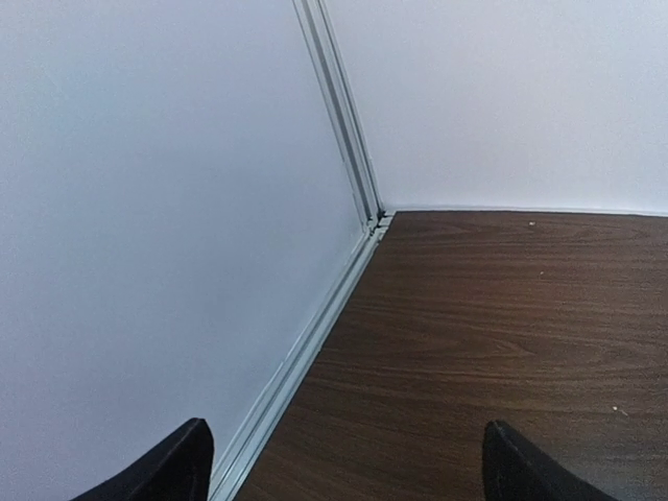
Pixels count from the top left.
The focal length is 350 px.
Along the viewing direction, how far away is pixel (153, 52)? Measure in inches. 8.7 in
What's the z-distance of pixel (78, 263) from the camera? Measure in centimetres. 18.6 cm
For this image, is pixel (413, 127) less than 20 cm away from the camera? No
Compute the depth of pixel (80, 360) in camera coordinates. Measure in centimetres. 18.1 cm
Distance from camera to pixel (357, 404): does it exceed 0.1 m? Yes
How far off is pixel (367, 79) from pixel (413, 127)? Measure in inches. 3.8 in
